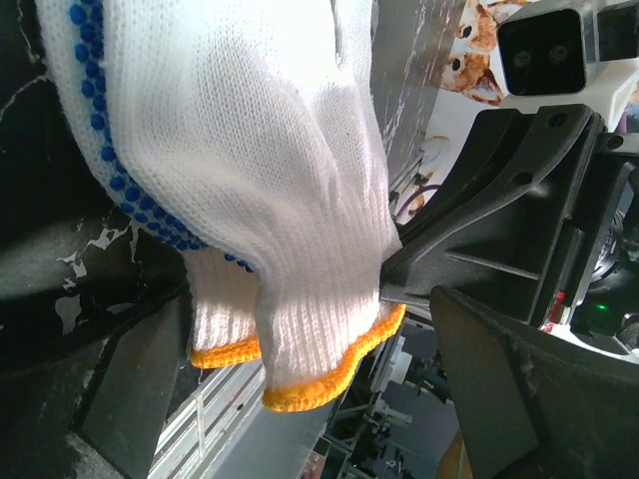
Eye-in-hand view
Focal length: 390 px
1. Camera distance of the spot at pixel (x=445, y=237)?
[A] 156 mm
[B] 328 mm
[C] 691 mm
A
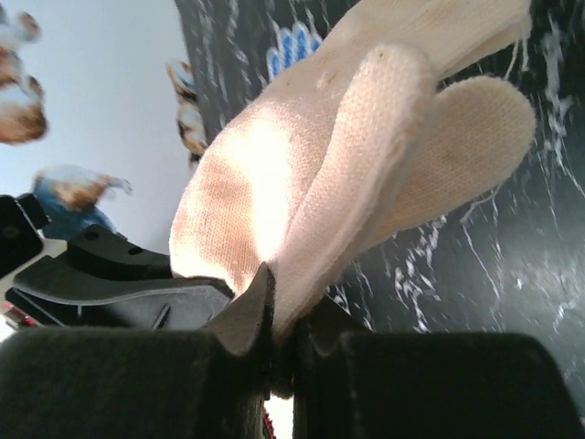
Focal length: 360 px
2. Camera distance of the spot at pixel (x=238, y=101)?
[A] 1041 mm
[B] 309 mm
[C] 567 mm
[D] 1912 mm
C
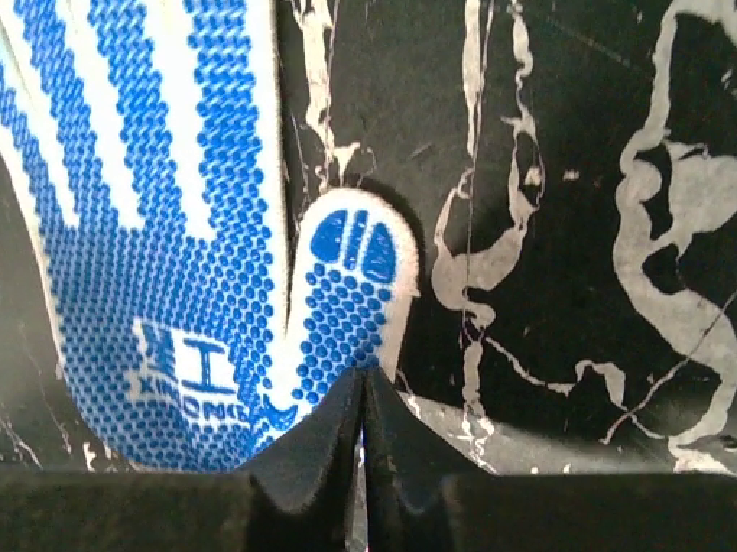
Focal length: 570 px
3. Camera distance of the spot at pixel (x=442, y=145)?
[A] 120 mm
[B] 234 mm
A
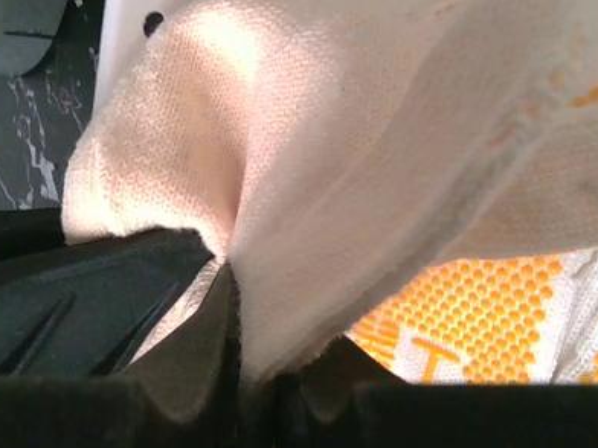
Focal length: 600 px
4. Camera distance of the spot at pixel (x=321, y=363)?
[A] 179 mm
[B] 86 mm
B
